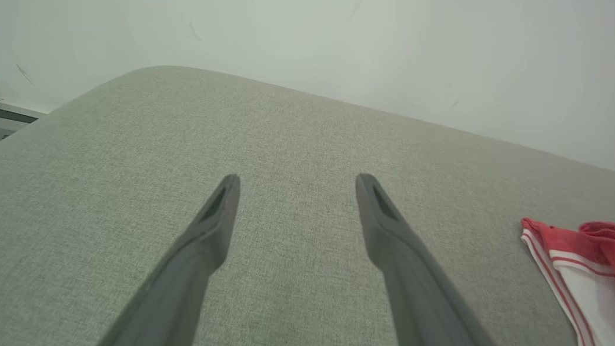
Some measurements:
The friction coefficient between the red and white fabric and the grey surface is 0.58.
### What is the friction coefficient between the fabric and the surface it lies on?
0.58

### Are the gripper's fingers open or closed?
Open

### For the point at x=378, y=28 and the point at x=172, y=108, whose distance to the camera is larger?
The point at x=378, y=28 is deeper.

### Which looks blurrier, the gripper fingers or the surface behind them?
The gripper fingers

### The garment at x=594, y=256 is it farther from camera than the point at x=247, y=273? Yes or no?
yes

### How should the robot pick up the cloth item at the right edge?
Move it fully into view first, then pinch a fold of the fabric gently and lift it slowly.

